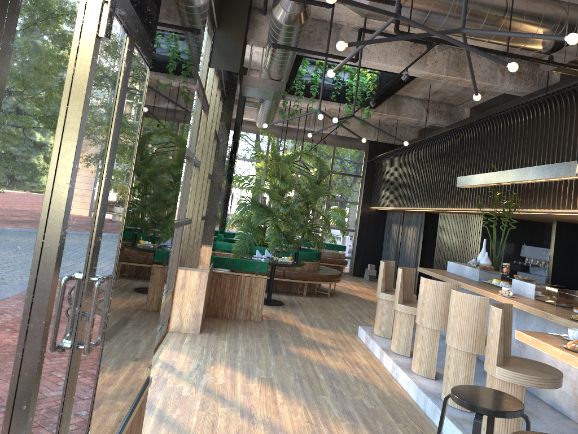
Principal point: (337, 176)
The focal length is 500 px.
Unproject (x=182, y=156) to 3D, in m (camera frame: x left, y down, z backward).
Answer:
(0.71, -0.09, -2.29)

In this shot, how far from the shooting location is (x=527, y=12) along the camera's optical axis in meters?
4.73

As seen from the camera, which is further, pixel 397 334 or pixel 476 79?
pixel 476 79

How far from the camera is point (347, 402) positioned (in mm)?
4486

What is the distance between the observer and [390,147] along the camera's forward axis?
15.0m

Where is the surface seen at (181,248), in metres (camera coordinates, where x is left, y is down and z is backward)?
(1.90, 0.88, -6.13)

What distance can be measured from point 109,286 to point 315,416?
3225mm

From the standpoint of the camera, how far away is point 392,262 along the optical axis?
708 centimetres

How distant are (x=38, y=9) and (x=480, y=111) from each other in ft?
33.5

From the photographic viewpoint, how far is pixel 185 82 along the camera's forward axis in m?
2.06

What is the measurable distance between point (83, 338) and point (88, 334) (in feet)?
0.06

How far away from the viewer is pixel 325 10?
22.9 ft

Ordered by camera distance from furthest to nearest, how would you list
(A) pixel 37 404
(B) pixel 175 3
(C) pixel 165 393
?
(C) pixel 165 393
(B) pixel 175 3
(A) pixel 37 404

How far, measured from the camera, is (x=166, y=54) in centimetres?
159

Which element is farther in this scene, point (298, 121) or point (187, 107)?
point (298, 121)

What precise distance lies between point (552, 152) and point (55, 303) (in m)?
6.06

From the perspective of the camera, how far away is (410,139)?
14.5 m

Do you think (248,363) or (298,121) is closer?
(248,363)

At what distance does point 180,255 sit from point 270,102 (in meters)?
3.75

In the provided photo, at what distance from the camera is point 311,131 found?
48.4 ft

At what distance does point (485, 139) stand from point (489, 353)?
496cm

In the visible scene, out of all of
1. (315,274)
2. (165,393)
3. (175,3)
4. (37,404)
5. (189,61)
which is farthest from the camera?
(315,274)

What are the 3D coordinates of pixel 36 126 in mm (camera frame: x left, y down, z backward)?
(798, -133, -1331)
